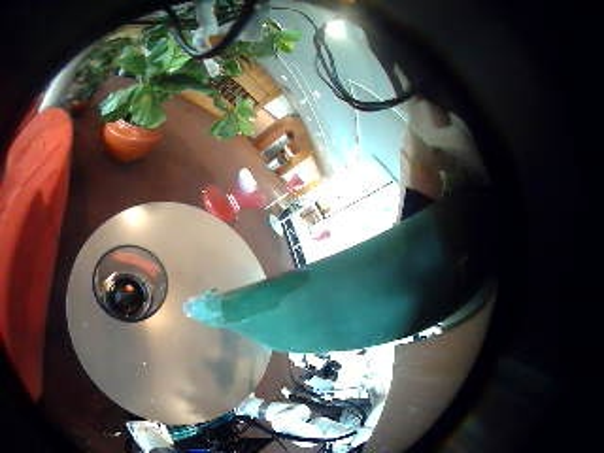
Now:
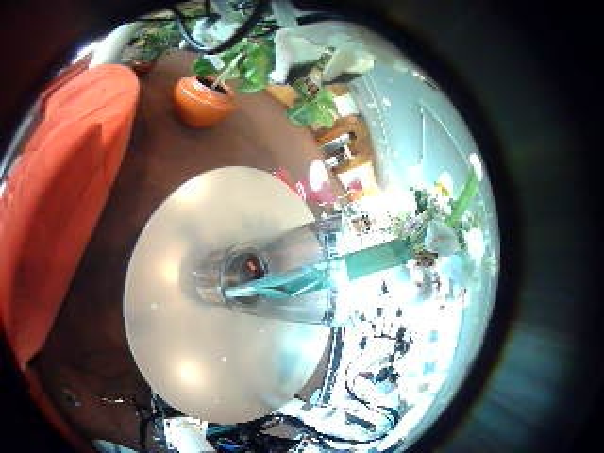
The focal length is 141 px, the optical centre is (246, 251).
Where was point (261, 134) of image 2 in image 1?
[195, 154]
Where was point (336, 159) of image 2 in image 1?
[278, 161]
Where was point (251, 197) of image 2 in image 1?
[149, 228]
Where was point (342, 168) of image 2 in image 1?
[285, 169]
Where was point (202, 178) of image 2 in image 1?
[105, 226]
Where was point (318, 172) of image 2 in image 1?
[246, 180]
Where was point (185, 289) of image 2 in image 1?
[102, 310]
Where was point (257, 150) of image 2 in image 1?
[192, 170]
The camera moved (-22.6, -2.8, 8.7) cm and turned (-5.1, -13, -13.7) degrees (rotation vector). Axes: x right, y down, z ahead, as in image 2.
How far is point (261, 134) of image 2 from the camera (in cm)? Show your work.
In image 1: (195, 154)
Lens distortion: too large to triangulate
Estimated depth ≈ 194.9 cm
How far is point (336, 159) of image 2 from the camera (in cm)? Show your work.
In image 1: (278, 161)
Lens distortion: too large to triangulate
Estimated depth ≈ 454.7 cm
